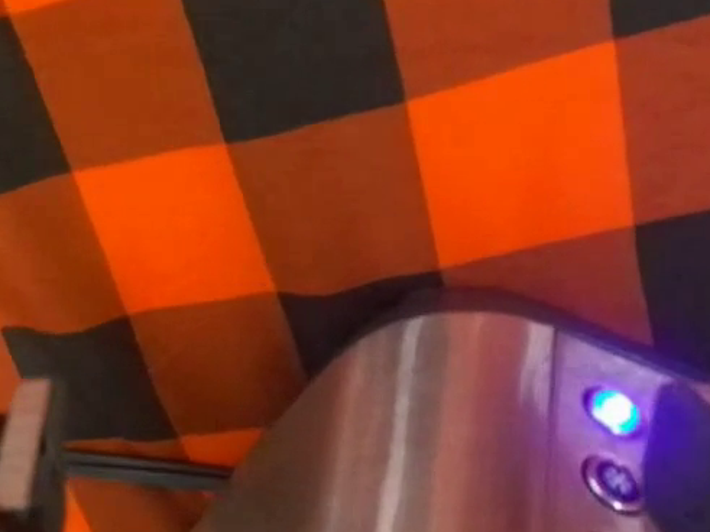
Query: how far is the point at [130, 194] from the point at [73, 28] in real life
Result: 0.040 meters.
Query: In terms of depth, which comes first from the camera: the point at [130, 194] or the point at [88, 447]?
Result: The point at [130, 194].
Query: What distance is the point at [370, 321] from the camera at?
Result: 0.240 meters.
